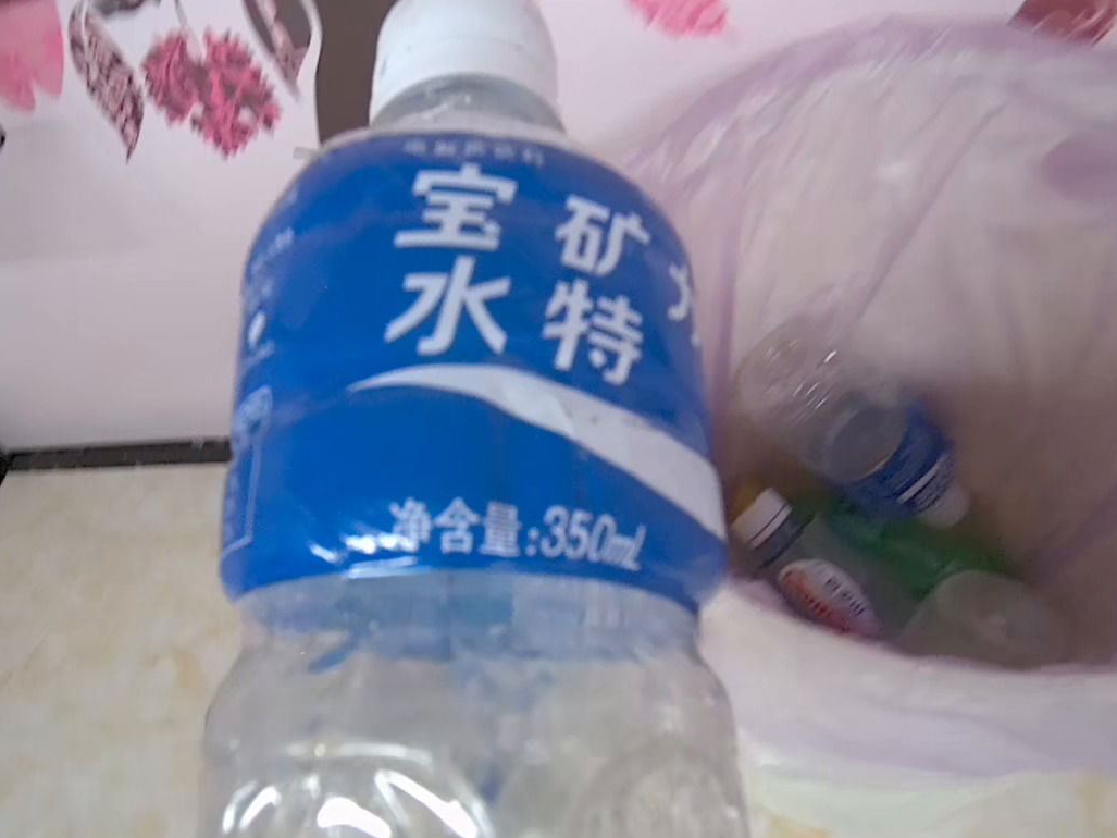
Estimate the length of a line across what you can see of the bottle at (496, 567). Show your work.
True size ≈ 5.3 cm
Endpoints: (222, 567), (723, 567)
Apparent size = 723 − 222 = 501 px
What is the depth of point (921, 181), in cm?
34.4
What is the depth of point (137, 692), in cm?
60.4
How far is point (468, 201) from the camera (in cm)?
7.6
